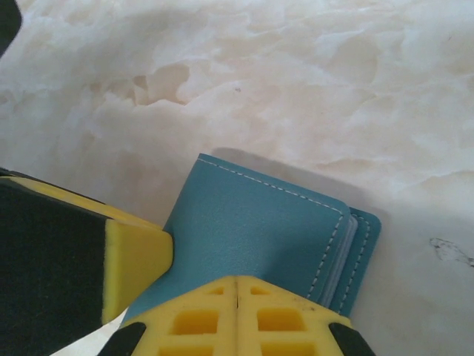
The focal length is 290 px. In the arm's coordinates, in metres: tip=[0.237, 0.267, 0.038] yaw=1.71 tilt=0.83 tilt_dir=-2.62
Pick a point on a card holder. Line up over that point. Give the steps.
Card holder: pixel (252, 230)
Going straight down, the gripper lands at: (265, 287)
Gap right in the picture ~ 0.000 m
Gap up in the picture ~ 0.021 m
Picture right, in the arm's axes = (cos(yaw), sin(yaw)) = (cos(1.71), sin(1.71)) = (-0.139, 0.990)
Picture up, in the arm's axes = (-sin(yaw), cos(yaw)) = (-0.990, -0.139)
Move = gap right * picture right + gap up * picture up = 0.000 * (-0.139, 0.990) + 0.021 * (-0.990, -0.139) = (-0.021, -0.003) m
New position = tip + move = (0.237, 0.267) + (-0.021, -0.003) = (0.216, 0.264) m
Distance to move = sqrt((-0.021)**2 + (-0.003)**2) = 0.021 m
Lined up already (within 0.02 m)? 0.021 >= 0.02, so no
